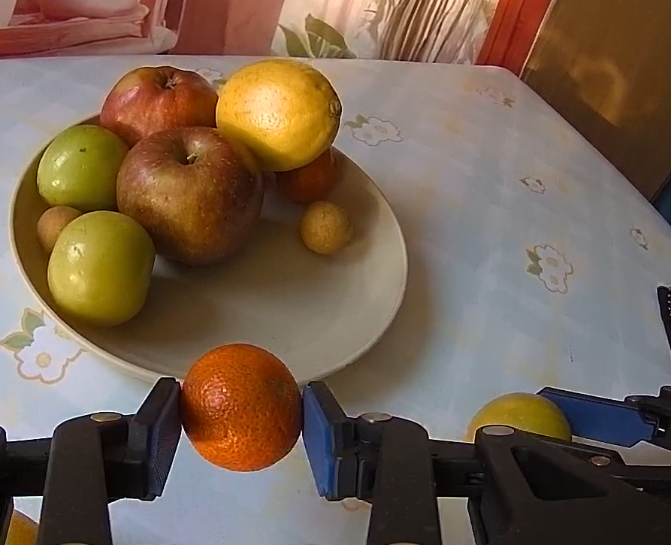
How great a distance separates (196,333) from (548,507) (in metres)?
0.194

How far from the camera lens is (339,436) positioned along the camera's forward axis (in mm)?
113

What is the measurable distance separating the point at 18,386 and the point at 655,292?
439mm

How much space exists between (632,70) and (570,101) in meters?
0.112

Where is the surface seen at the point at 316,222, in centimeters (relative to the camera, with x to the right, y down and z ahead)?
(-1.0, -2.6, 28.8)

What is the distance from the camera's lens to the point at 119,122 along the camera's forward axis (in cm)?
26.1

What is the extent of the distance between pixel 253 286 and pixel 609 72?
27.71 inches

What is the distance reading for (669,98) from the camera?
71.5 cm

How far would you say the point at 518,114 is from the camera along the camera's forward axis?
53.3 cm

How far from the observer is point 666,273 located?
1.405ft

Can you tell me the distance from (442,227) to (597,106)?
56.6cm

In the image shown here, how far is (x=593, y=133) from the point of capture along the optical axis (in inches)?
31.08

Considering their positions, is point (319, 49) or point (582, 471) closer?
point (582, 471)

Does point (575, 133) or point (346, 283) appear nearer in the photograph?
point (346, 283)

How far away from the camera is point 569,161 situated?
19.66 inches

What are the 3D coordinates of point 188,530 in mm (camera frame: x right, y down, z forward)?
(-52, 97, 189)

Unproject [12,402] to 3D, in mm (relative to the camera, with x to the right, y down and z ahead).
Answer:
(-127, 54, 194)

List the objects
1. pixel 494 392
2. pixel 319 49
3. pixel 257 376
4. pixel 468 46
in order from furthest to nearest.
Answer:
pixel 468 46 > pixel 319 49 > pixel 494 392 > pixel 257 376

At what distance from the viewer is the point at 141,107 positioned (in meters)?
0.258

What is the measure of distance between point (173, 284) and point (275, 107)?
95 mm

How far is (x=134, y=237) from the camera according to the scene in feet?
0.694

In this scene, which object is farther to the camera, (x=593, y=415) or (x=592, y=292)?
(x=592, y=292)

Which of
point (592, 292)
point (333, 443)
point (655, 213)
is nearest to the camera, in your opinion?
point (333, 443)
